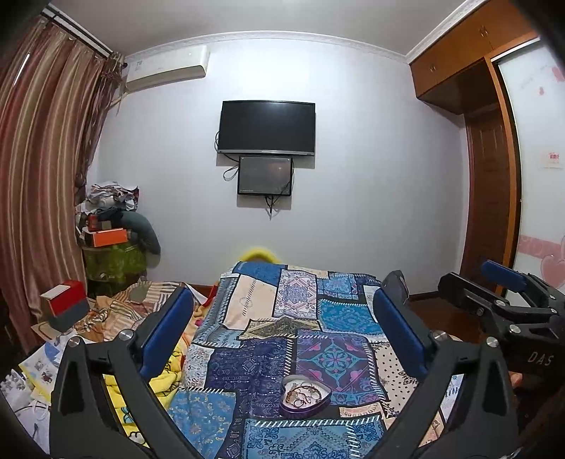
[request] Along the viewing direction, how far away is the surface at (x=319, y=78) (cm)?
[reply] 153
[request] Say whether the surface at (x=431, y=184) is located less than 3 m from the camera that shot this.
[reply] yes
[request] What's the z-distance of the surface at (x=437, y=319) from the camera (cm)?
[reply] 148
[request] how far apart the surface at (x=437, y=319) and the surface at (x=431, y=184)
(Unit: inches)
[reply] 50
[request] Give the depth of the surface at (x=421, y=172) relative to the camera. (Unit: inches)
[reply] 66
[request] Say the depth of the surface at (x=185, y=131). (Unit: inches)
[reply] 61
